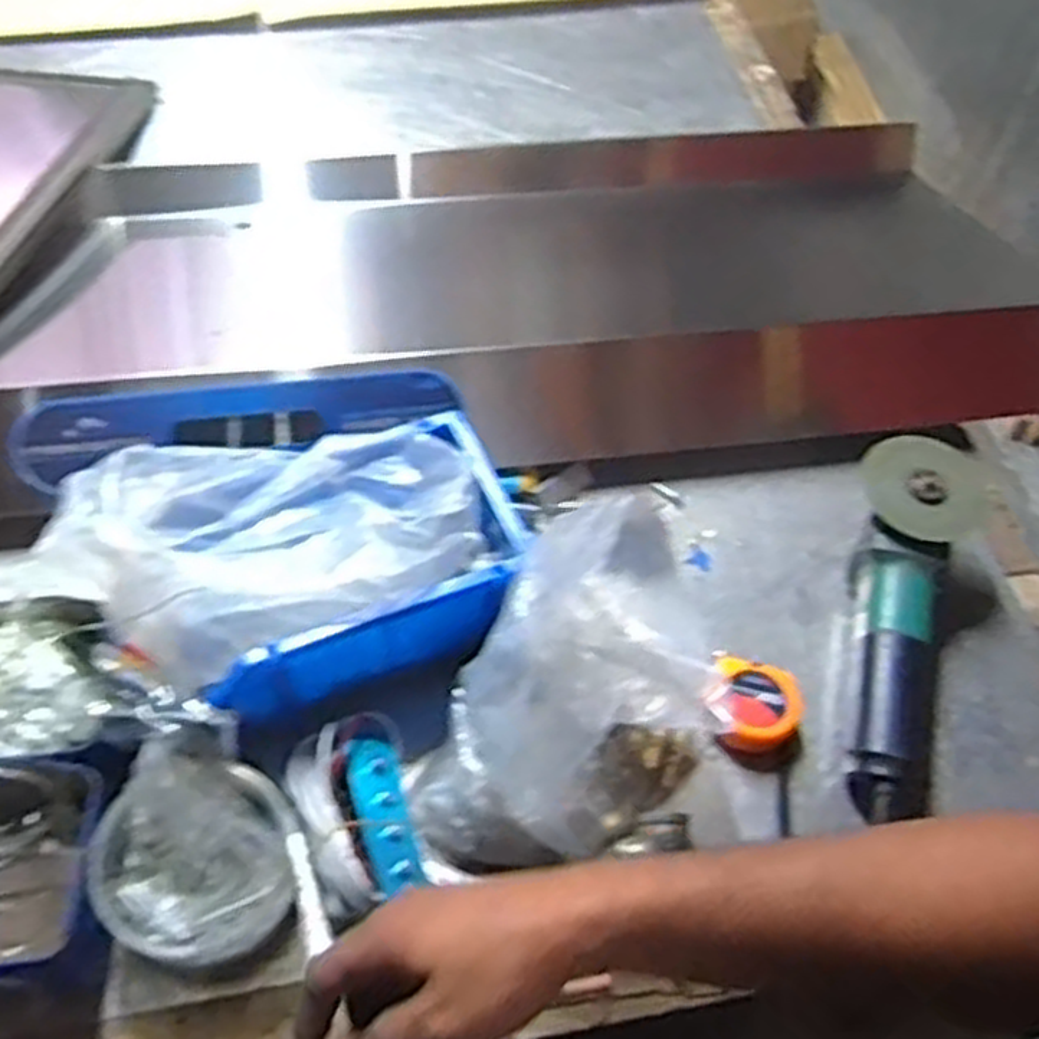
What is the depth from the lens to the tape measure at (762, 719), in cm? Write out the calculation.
Edges: (756, 661), (756, 769)
Physical span across the view ~ 8.3 cm
Apparent span = 769 - 661 = 108 px
Focal length ~ 1060 px
Depth = focal length * physical span / apparent span = 1060 * 8.3 / 108 = 81.5 cm
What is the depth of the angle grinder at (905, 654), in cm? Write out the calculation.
Edges: (926, 435), (890, 822)
Physical span across the view ~ 30.8 cm
Apparent span = sqrt((926 - 890)**2 + (822 - 435)**2) = 389 px
Depth = focal length * physical span / apparent span = 1060 * 30.8 / 389 = 83.9 cm
